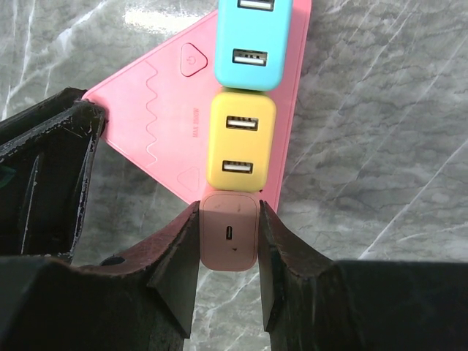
Can I get the width of the yellow plug @ (241, 146)? Use metres. Roughly is fine. Format: JSON
Answer: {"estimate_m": 0.03}
Based on this photo, what's the distance between the yellow plug @ (241, 146) and the dusty-pink plug @ (228, 234)? Use metres. Roughly is fine. Format: JSON
Answer: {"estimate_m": 0.04}
Roughly how long would you say the yellow plug @ (241, 146) is? Use metres. Roughly is fine. Format: JSON
Answer: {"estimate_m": 0.05}
Which object has the greater depth, the teal plug @ (254, 37) or the dusty-pink plug @ (228, 234)? Format: JSON
Answer: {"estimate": "dusty-pink plug"}
Give me the depth of the yellow plug @ (241, 146). Use metres. Roughly is fine. Format: JSON
Answer: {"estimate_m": 0.13}
